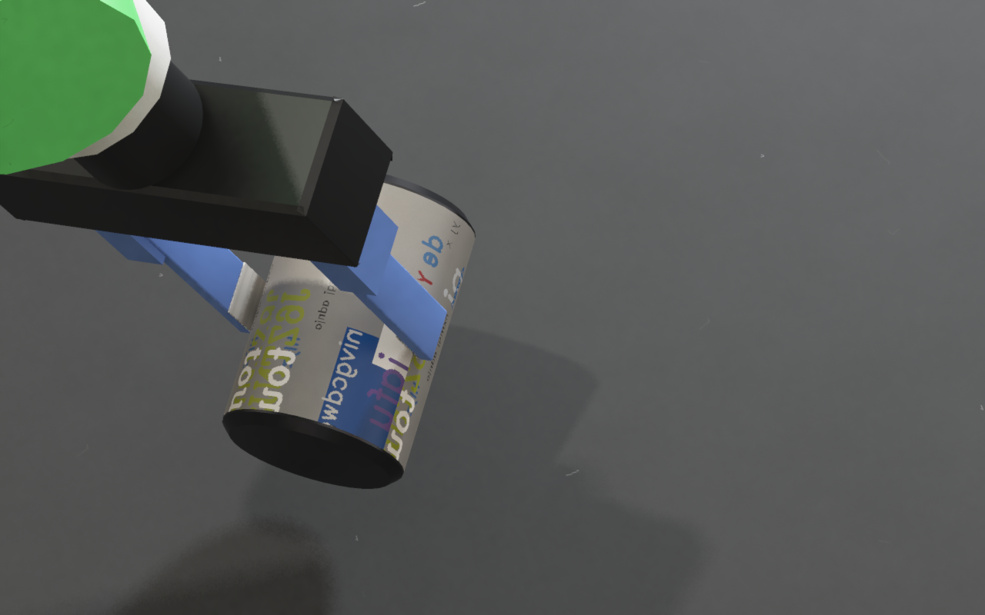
Operator: How far from the camera would you say the can at (x=343, y=359) is in feet? Just the number.
Robot: 5.5
Operator: how far is it the surface at (x=399, y=258) to the surface at (x=659, y=427)
In feet, please. Just the number.
Robot: 0.5
Operator: does the surface at (x=289, y=238) exceed 12 ft in distance from the camera
Yes or no?
Robot: no
Operator: What's the camera's distance to the surface at (x=413, y=250) in feet? Just the number.
Robot: 5.5
